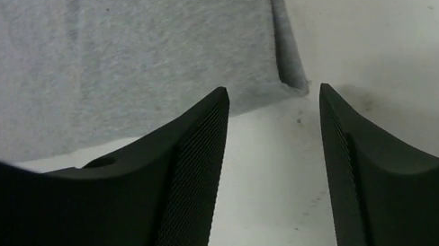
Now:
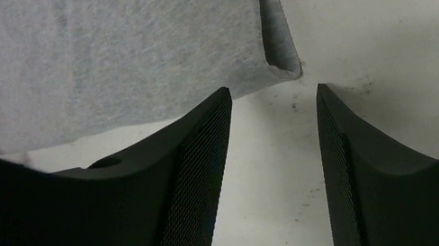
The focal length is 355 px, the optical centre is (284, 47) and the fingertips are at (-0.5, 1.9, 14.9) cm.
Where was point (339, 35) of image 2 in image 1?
[344, 58]
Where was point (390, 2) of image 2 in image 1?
[391, 31]
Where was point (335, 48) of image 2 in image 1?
[339, 70]
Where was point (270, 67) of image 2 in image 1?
[282, 84]
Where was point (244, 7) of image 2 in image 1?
[258, 30]
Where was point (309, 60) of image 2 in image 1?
[315, 79]
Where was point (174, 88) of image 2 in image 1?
[185, 102]
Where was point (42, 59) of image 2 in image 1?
[47, 71]
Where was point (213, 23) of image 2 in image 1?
[227, 43]
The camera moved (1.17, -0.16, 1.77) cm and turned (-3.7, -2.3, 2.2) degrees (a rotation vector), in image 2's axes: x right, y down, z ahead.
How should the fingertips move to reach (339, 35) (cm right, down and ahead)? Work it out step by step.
Match in image 1: (344, 58)
Lens distortion: small
With the camera's turn undone = (344, 58) rotated by (3.7, 2.3, -2.2) degrees = (359, 32)
Shift in x = 359 - 339 = 20 px
Pixels from centre = 359 - 284 = 75 px
Depth = (focal length * move right - pixels from centre * move ahead) / shift = (355 * 1.17 - 75 * 1.77) / 20 = (415.35 - 132.75) / 20 = 282.6 / 20 = 14.1 cm
Right of the camera = (x - centre x) * depth / focal length = (339 - 284) * 14.1 / 355 = 2.2 cm
Down from the camera = (y - centre y) * depth / focal length = (35 - 47) * 14.1 / 355 = -0.5 cm
Offset = (right, down, depth) - fingertips = (2.2, -0.5, 14.1) - (-0.5, 1.9, 14.9) = (2.7, -2.4, -0.8) cm
Would the fingertips close on that exact spot? no
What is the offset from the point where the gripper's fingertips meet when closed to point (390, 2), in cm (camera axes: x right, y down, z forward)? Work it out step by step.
Match in image 1: (391, 31)
Lens distortion: small
With the camera's turn undone = (391, 31) rotated by (3.7, 2.3, -2.2) degrees = (406, 3)
Shift in x = 406 - 390 = 16 px
Pixels from centre = 406 - 284 = 122 px
Depth = (focal length * move right - pixels from centre * move ahead) / shift = (355 * 1.17 - 122 * 1.77) / 16 = (415.35 - 215.94) / 16 = 199.41 / 16 = 12.5 cm
Right of the camera = (x - centre x) * depth / focal length = (390 - 284) * 12.5 / 355 = 3.7 cm
Down from the camera = (y - centre y) * depth / focal length = (2 - 47) * 12.5 / 355 = -1.6 cm
Offset = (right, down, depth) - fingertips = (3.7, -1.6, 12.5) - (-0.5, 1.9, 14.9) = (4.2, -3.5, -2.4) cm
Would the fingertips close on that exact spot? no
